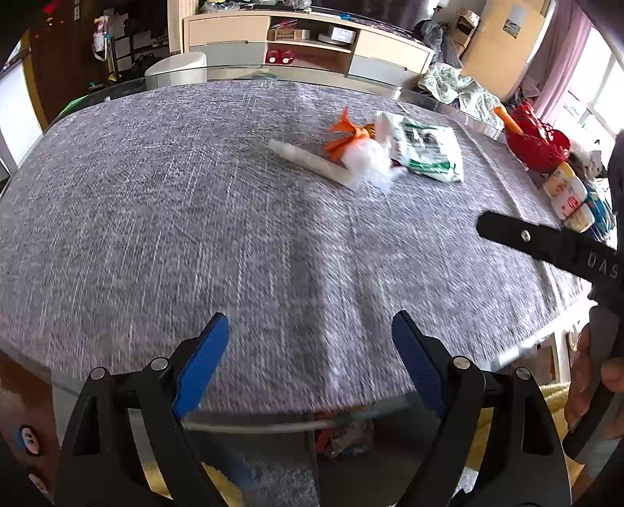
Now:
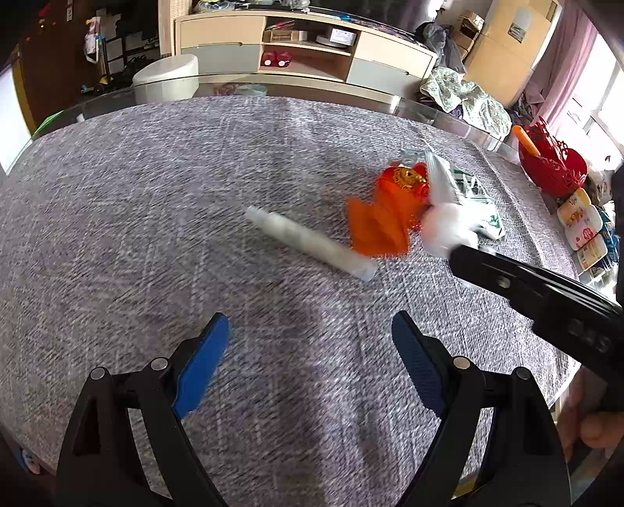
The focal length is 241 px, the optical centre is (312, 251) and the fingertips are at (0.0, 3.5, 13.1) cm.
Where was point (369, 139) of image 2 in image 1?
[360, 111]
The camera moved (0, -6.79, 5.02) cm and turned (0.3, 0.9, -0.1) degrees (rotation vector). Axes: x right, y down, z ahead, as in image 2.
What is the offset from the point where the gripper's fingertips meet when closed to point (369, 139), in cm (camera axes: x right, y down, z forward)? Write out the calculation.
Same point in image 1: (360, 111)
Lens distortion: too large to triangulate
Estimated depth ≈ 23.6 cm
Right of the camera ≈ 6.1 cm
Down from the camera ≈ -12.1 cm
Offset = (right, down, depth) - fingertips = (6.1, -12.1, 23.6) - (0.0, 3.5, 13.1) = (6.1, -15.6, 10.5) cm
Between the fingers? no
